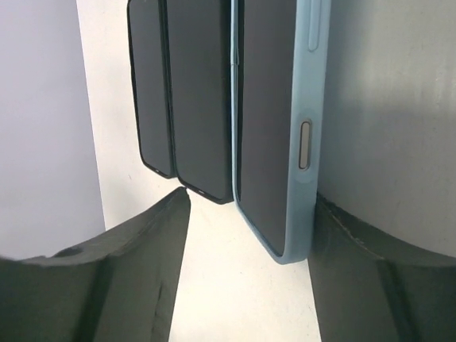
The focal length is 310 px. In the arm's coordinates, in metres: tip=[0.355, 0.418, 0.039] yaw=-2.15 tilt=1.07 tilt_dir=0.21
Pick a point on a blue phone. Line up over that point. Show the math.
Blue phone: at (280, 0)
Where the gripper would land: (253, 190)
Error right in the picture ≈ 0.025 m
Error up in the picture ≈ 0.081 m
Picture right, in the arm's axes = (cos(yaw), sin(yaw)) = (cos(-2.15), sin(-2.15)) = (-0.547, -0.837)
Picture up, in the arm's axes = (-sin(yaw), cos(yaw)) = (0.837, -0.547)
Move = error right × picture right + error up × picture up = 0.025 × (-0.547, -0.837) + 0.081 × (0.837, -0.547) = (0.054, -0.065) m
Target = tip + move = (0.355, 0.418) + (0.054, -0.065) = (0.409, 0.353) m
Length of the move = √(0.054² + (-0.065)²) = 0.085 m
Lined up before the move (within 0.02 m)? 0.085 ≥ 0.02, so no
